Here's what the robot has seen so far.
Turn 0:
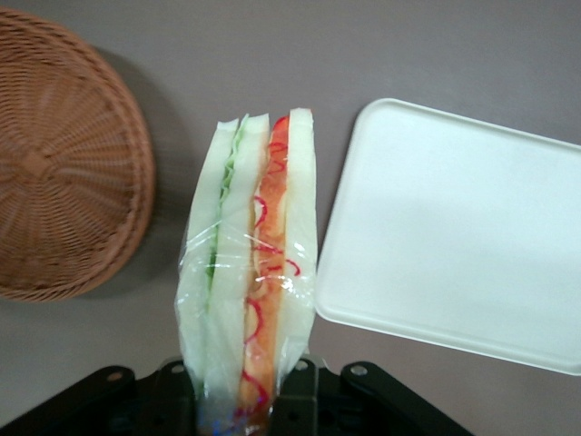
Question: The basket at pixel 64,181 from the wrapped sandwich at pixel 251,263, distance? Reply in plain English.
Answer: About 360 millimetres.

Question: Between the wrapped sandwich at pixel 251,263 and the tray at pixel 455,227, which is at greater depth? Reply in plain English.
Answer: My answer is the tray.

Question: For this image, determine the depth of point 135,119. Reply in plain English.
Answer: That's 337 millimetres.

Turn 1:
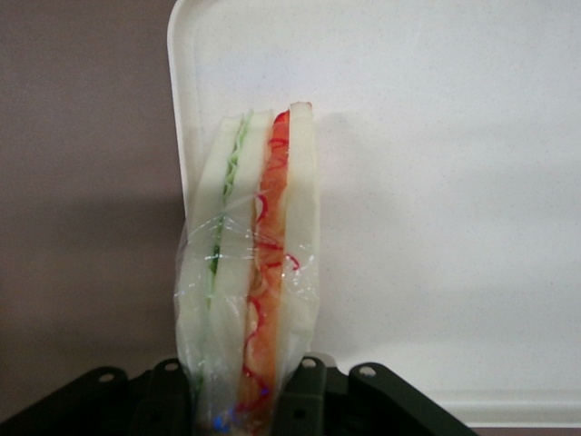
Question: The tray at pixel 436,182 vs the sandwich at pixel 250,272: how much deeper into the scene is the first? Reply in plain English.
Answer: Looks like 74 millimetres.

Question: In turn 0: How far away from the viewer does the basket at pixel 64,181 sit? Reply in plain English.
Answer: 390 millimetres from the camera.

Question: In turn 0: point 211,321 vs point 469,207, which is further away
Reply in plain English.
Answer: I'd go with point 469,207.

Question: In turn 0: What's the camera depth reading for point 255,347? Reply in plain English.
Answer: 113 millimetres from the camera.

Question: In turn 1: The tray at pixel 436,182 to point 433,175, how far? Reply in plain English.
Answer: I get 4 millimetres.

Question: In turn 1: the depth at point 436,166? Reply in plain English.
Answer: Looks like 200 millimetres.

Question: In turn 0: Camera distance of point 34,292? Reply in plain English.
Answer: 381 millimetres, roughly.

